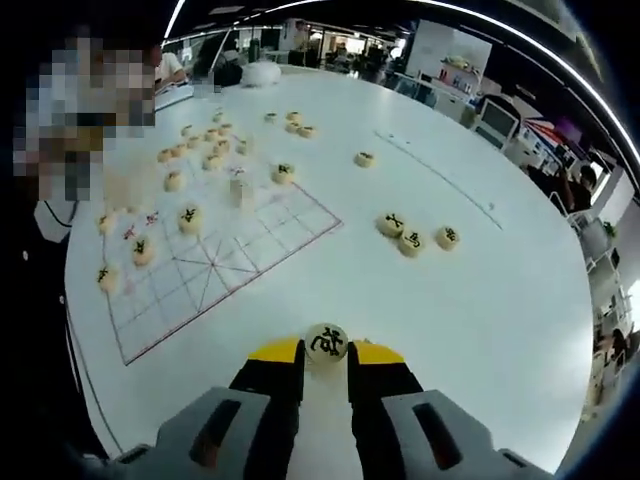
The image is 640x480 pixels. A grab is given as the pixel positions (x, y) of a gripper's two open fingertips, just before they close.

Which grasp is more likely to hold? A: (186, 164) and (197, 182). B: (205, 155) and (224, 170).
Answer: B

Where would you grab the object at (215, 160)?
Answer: [[193, 163], [234, 163]]

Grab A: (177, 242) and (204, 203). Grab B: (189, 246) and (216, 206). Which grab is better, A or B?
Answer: A

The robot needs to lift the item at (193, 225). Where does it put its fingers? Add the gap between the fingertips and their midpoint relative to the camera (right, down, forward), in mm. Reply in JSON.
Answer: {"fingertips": [[171, 234], [211, 210]], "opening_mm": 49, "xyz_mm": [-134, -19, 180]}

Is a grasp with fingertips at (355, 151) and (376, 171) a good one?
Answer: Yes

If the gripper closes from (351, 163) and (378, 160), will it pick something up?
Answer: Yes

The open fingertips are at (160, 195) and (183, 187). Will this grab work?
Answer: No

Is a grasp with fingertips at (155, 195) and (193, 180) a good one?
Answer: No

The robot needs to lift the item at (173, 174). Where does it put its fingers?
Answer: [[162, 184], [187, 178]]

